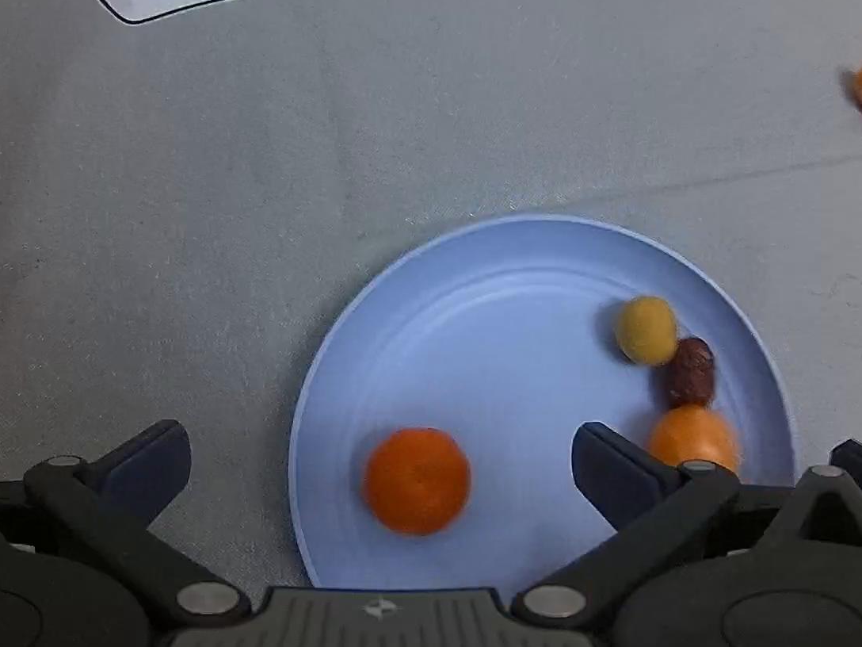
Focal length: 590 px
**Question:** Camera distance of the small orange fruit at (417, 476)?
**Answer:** 18.8 cm

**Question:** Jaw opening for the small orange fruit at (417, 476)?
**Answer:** 3.7 cm

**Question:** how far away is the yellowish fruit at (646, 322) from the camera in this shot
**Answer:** 21.9 cm

